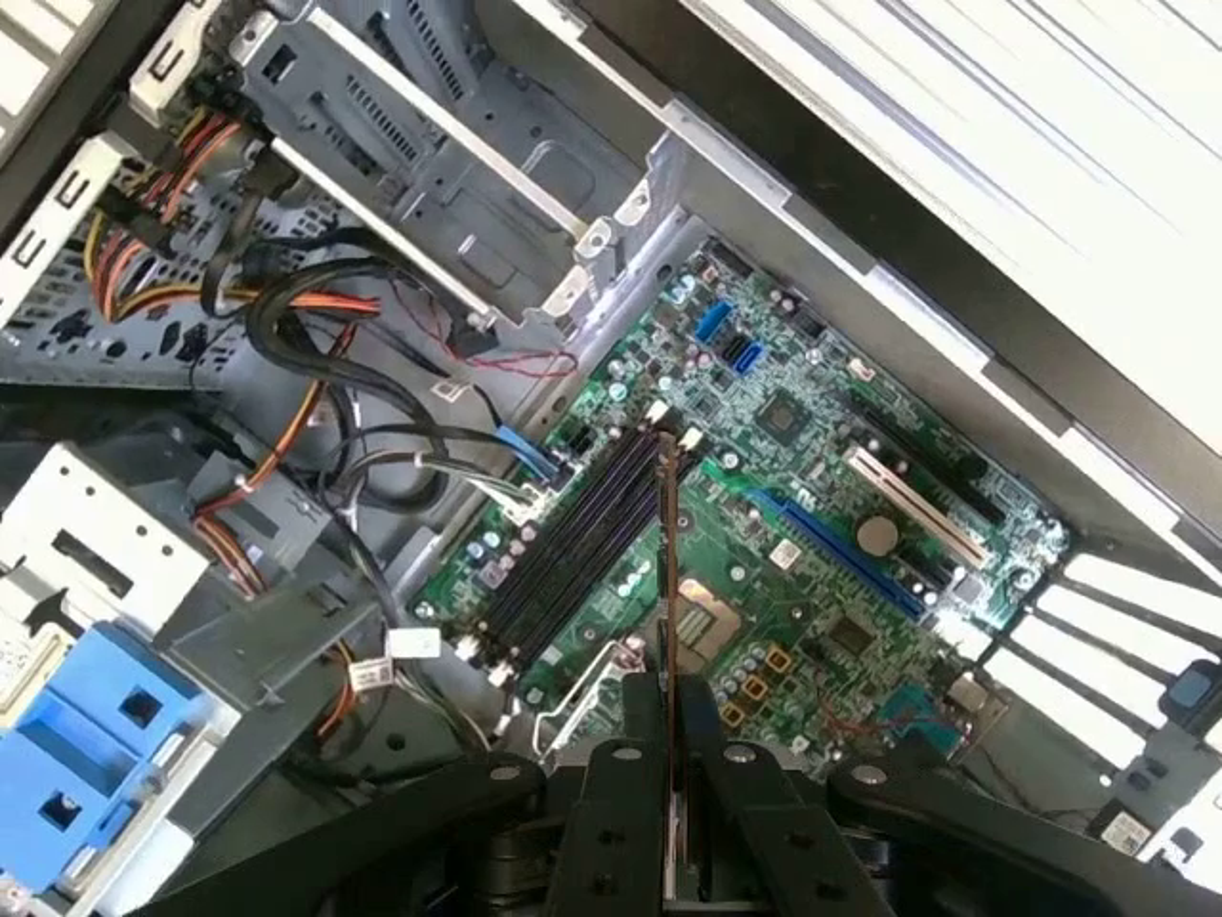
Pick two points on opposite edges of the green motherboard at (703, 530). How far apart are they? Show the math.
Physical span ≈ 24.7 cm
Opposite edges: (564, 419), (961, 736)
Span in the image = √((961 − 564)² + (736 − 419)²) = 508 px
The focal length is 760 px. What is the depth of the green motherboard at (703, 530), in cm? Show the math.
Distance from the camera = focal length × physical span ÷ span in the image = 760 × 24.7 ÷ 508 = 37.0 cm
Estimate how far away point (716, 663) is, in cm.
38.7
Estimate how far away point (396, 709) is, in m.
0.40
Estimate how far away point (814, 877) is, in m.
0.08
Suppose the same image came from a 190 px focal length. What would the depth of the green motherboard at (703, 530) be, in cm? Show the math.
Distance from the camera = focal length × physical span ÷ span in the image = 190 × 24.7 ÷ 508 = 9.2 cm
